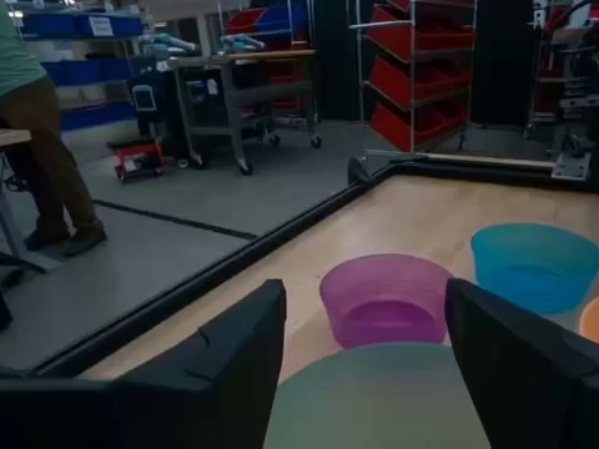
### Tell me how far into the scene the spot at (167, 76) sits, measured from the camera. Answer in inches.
140.4 in

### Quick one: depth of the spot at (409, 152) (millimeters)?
2884 mm

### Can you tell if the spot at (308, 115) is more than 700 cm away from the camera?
no

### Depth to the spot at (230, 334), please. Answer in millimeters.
73 mm

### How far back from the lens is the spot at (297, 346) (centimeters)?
35.2 cm

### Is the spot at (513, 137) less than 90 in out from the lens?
no

